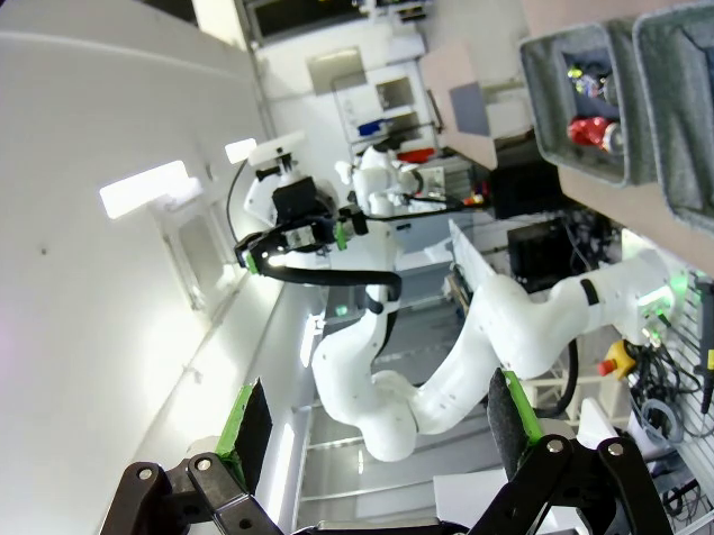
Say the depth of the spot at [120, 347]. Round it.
1.8m.
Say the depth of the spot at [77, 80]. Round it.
1.8m.
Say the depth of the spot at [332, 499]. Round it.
2.9m.
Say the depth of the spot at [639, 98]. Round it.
0.4m.
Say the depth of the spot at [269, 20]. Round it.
5.0m.
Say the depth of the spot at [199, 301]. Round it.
2.6m.
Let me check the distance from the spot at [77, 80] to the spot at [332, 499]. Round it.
3.4m.
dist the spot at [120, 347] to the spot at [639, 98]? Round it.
2.1m.
